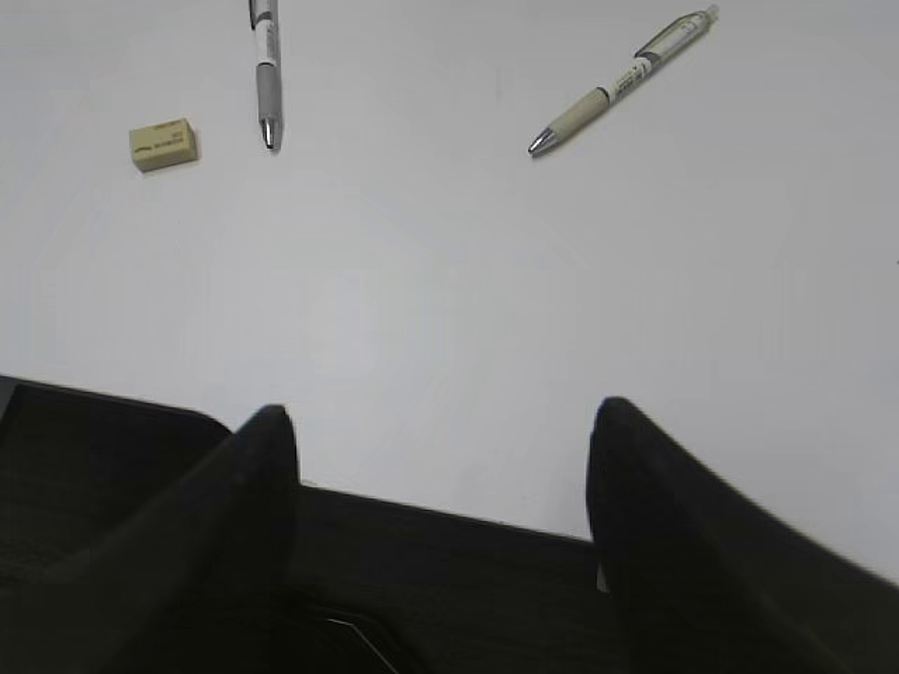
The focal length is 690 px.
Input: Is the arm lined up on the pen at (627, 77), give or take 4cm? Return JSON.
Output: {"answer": false}
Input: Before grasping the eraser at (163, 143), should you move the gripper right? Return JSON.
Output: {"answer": false}
